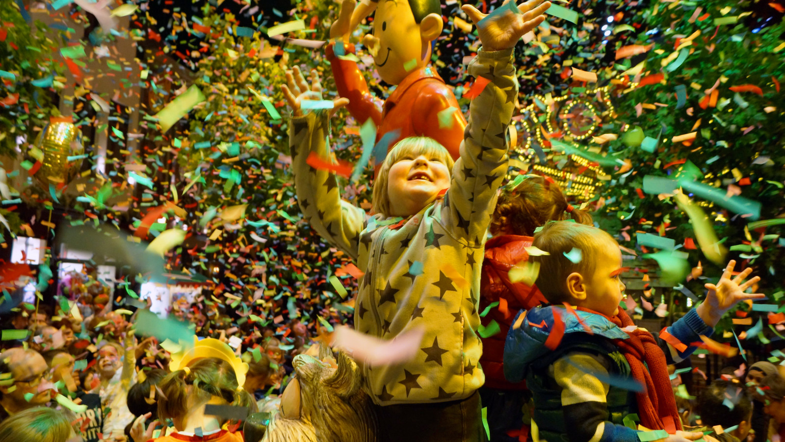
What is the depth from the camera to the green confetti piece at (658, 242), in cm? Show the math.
Edges: (636, 237), (674, 244)
True size parallel to the image plane ≈ 15.4 cm
Size in pixels = sqrt((674 - 636)^2 + (244 - 237)^2) = 39 px
Focal length ≈ 590 px
Depth = focal length * true size / size in pixels = 590 * 15.4 / 39 = 233.0 cm
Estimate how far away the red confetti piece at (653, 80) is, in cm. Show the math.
Edges: (639, 81), (664, 77)
True size parallel to the image plane ≈ 13.2 cm
Size in pixels = sqrt((664 - 639)^2 + (81 - 77)^2) = 25 px
Depth = focal length * true size / size in pixels = 590 * 13.2 / 25 = 311.5 cm
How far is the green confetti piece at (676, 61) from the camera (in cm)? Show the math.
Edges: (688, 48), (668, 72)
True size parallel to the image plane ≈ 14.5 cm
Size in pixels = sqrt((688 - 668)^2 + (72 - 48)^2) = 31 px
Depth = focal length * true size / size in pixels = 590 * 14.5 / 31 = 276.0 cm
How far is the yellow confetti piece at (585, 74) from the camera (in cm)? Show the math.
Edges: (572, 73), (597, 78)
True size parallel to the image plane ≈ 11.8 cm
Size in pixels = sqrt((597 - 572)^2 + (78 - 73)^2) = 25 px
Depth = focal length * true size / size in pixels = 590 * 11.8 / 25 = 278.5 cm
